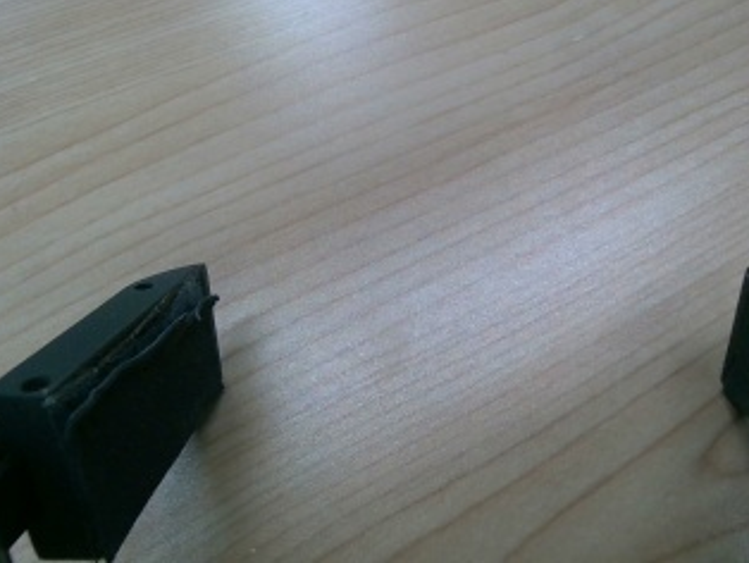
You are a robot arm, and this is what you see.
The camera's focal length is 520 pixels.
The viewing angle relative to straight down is 24 deg.
